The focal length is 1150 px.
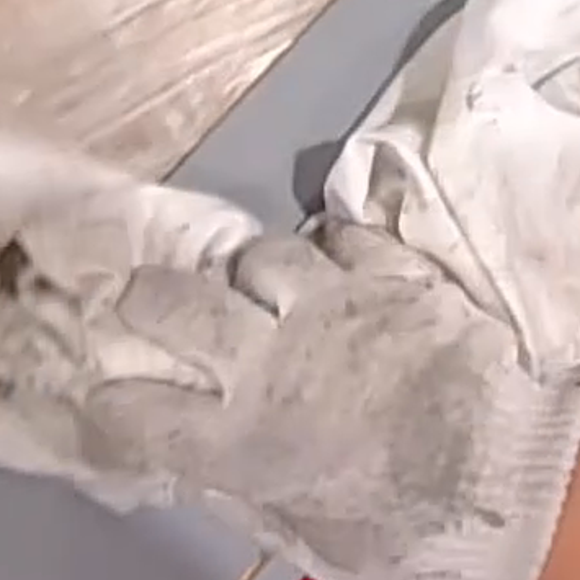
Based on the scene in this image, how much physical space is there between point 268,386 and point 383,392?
0.113 ft

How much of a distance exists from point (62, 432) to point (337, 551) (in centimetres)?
10.2

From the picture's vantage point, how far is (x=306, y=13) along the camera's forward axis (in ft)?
1.43

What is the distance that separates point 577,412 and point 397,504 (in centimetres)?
6.4

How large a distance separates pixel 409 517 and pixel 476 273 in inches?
3.20

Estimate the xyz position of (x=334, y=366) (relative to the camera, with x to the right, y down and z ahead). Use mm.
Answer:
(13, 23, 348)

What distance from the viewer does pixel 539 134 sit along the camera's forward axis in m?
0.36

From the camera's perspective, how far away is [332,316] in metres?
0.35

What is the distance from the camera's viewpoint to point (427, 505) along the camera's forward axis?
342 millimetres

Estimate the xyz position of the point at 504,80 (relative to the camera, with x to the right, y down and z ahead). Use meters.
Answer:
(0.068, -0.066, 0.359)

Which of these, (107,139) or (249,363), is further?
(107,139)

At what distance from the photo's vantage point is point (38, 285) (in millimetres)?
397

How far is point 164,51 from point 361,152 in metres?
0.11

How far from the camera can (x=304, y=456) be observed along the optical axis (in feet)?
1.12

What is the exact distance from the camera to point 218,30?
435mm

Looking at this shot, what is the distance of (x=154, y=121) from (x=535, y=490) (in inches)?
7.72

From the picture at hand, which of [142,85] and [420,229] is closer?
[420,229]

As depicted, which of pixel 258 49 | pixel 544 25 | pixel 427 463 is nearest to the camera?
pixel 427 463

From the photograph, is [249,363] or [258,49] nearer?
[249,363]

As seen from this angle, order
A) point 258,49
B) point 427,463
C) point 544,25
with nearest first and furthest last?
point 427,463 → point 544,25 → point 258,49

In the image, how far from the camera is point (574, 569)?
34.0 centimetres

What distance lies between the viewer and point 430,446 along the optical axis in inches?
13.42

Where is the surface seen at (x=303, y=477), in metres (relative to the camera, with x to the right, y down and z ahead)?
(0.004, 0.055, 0.344)
